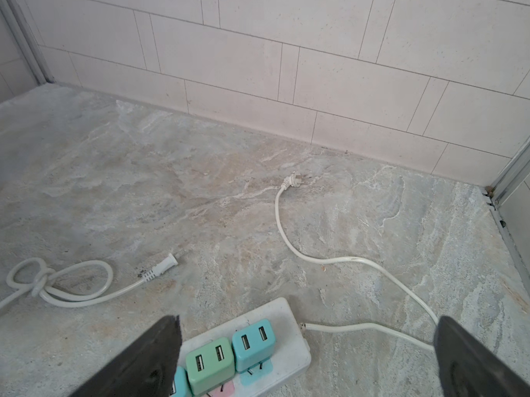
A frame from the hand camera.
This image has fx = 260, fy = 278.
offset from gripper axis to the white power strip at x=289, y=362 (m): 0.017 left, 0.221 down
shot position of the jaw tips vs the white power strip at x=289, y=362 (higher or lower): higher
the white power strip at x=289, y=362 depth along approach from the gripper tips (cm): 11.7
